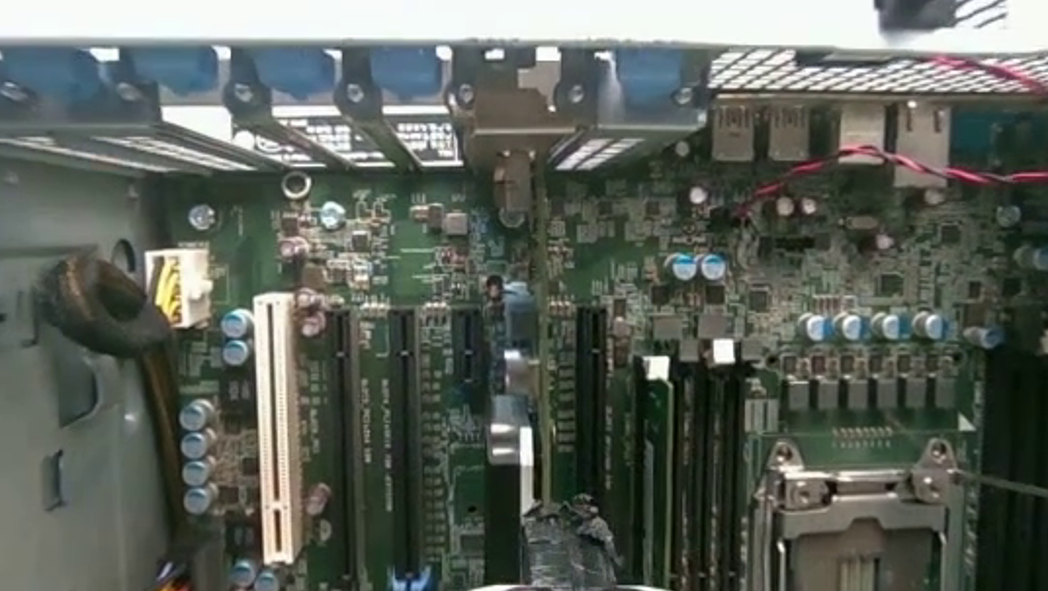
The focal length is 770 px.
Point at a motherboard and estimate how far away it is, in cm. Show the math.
Location: (747, 349)
Edges: (182, 364), (983, 386)
Size in pixels = √((983 − 182)² + (386 − 364)²) = 801 px
Actual size ≈ 27.3 cm
Depth = focal length × actual size ÷ size in pixels = 770 × 27.3 ÷ 801 = 26.2 cm
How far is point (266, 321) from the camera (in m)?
0.239
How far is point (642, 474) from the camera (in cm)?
25.8
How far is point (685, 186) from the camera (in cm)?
25.5
